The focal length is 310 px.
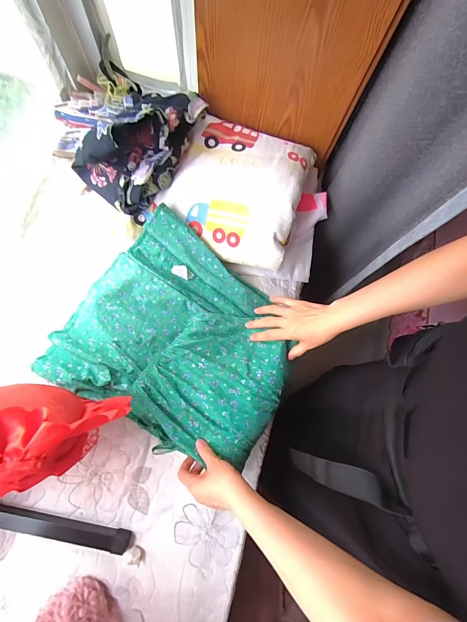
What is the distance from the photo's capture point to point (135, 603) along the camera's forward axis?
1.676 feet

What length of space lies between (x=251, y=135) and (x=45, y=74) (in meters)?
0.451

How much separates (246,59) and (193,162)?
7.33 inches

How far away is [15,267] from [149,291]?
0.286 metres

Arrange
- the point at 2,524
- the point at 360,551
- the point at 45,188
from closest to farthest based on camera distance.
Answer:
the point at 360,551, the point at 2,524, the point at 45,188

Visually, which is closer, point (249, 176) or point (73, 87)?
point (249, 176)

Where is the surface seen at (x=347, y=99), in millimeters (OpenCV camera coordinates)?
(202, -378, 549)

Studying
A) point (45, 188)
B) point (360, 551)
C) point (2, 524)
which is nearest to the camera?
point (360, 551)

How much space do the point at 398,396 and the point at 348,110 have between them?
0.519 meters

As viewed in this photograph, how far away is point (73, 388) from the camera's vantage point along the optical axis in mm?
550

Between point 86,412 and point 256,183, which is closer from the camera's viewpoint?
point 86,412

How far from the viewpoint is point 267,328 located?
0.566 metres

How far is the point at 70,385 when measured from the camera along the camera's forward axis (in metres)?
0.549

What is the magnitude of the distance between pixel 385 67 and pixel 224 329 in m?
0.513

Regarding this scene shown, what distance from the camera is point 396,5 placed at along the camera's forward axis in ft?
1.358

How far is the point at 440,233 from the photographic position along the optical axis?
1.521ft

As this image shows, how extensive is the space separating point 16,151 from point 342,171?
691 millimetres

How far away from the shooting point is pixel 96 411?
463mm

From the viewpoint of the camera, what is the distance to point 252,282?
646 millimetres

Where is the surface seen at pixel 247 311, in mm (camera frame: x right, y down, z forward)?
(28, 1, 624)

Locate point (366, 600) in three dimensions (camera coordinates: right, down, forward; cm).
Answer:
(11.8, 25.7, 27.4)

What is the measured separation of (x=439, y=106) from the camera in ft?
1.391
